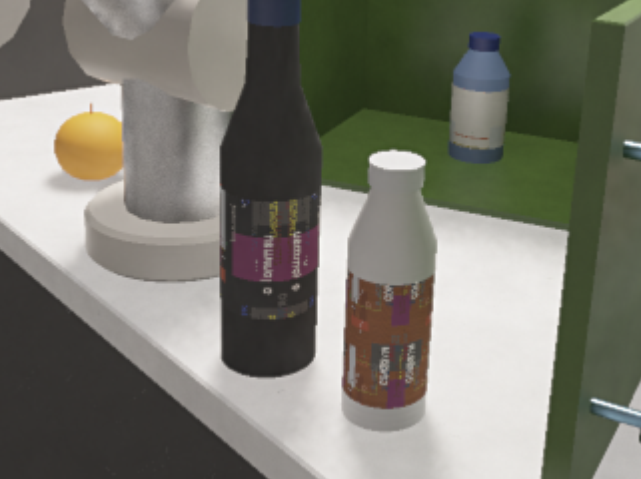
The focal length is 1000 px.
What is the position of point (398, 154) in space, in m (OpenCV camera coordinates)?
(0.042, -0.046, 0.543)

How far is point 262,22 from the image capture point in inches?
21.68

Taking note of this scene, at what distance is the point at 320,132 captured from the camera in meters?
1.02

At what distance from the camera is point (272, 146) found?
0.57 m

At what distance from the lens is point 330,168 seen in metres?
0.94

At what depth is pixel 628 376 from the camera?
0.57m

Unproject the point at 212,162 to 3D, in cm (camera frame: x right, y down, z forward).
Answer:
(-7.8, -5.7, 73.9)

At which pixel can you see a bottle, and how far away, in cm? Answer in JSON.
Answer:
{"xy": [390, 298], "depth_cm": 54.1}

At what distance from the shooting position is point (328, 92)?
1019 millimetres

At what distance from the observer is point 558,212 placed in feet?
2.80

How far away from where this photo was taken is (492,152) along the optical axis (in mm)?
961
